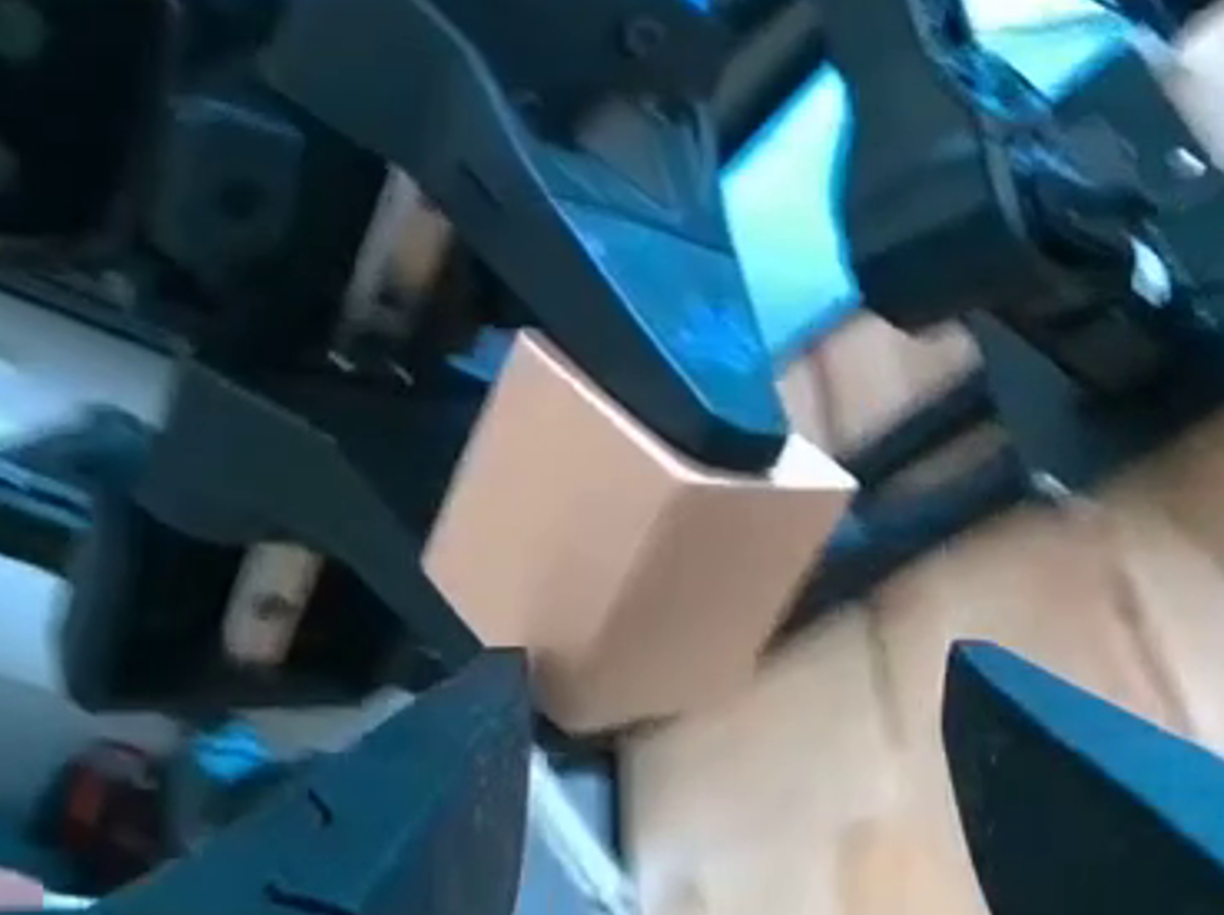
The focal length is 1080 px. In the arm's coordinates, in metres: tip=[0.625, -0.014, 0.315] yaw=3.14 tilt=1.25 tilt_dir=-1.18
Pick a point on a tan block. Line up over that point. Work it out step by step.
Tan block: at (628, 585)
Spot straight below the gripper: (748, 685)
Error right in the picture ≈ 0.000 m
Error up in the picture ≈ 0.005 m
Picture right, in the arm's axes = (cos(yaw), sin(yaw)) = (cos(3.14), sin(3.14)) = (-1.000, 0.002)
Picture up, in the arm's axes = (-sin(yaw), cos(yaw)) = (-0.002, -1.000)
Move = error right · picture right + error up · picture up = 0.000 · (-1.000, 0.002) + 0.005 · (-0.002, -1.000) = (0.000, -0.005) m
Target = tip + move = (0.625, -0.014) + (0.000, -0.005) = (0.625, -0.019) m
Distance to move = √(0.000² + (-0.005)²) = 0.005 m
Lined up already (within 0.02 m)? 0.005 < 0.02, so yes
